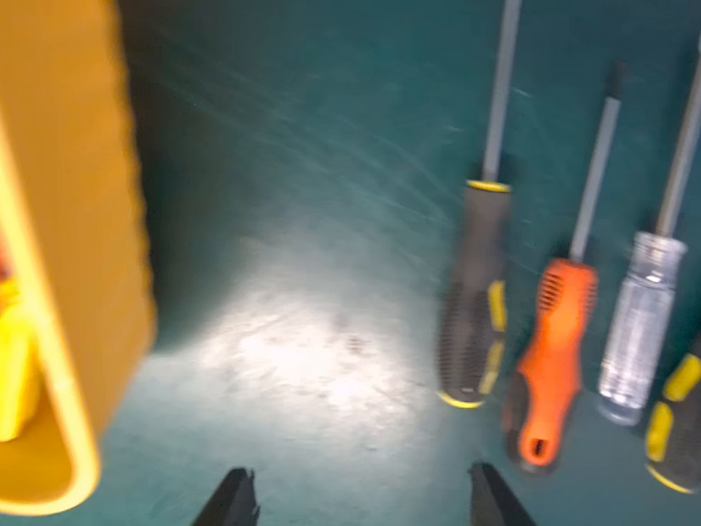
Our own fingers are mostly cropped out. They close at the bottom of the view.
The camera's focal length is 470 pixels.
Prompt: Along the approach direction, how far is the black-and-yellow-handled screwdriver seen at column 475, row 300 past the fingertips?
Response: roughly 8.9 cm

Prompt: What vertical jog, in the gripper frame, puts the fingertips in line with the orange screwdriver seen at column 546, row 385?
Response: down 4.5 cm

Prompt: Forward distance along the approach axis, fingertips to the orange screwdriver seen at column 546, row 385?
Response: roughly 8.7 cm

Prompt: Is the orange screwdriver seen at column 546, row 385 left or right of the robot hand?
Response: right

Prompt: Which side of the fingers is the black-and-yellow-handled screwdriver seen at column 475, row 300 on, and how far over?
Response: right 4.7 cm

